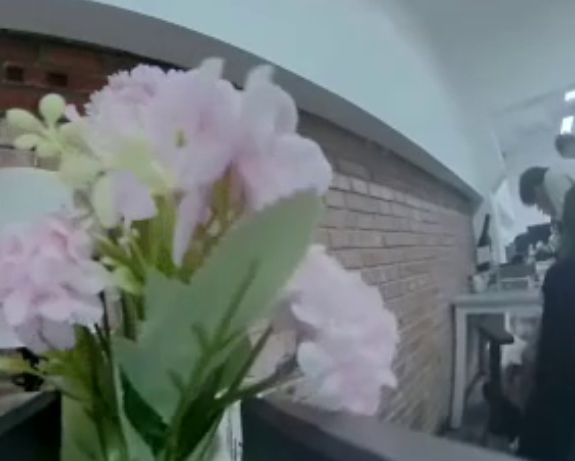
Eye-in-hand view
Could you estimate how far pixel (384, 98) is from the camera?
107.7 cm

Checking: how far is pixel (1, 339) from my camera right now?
16.3 cm

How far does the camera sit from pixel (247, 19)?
59.5 cm

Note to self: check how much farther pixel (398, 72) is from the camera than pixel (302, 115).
43.4 cm

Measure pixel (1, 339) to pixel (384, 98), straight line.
119.6 cm

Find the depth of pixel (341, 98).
81.9 cm

